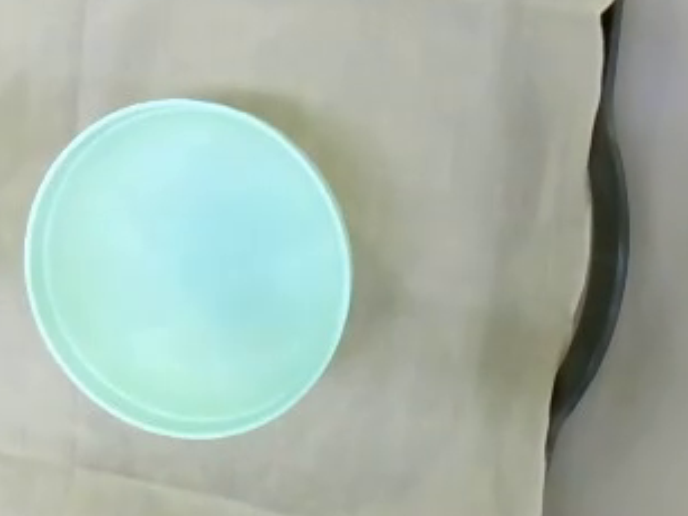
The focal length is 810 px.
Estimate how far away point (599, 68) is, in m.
0.25
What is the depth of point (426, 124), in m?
0.28
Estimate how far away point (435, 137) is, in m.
0.28
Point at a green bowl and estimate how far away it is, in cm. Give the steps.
Position in the image: (187, 268)
Endpoints: (188, 99), (188, 438)
Size in the image = 438 − 99 = 339 px
True size ≈ 11.4 cm
Depth = focal length × true size ÷ size in the image = 810 × 11.4 ÷ 339 = 27.2 cm
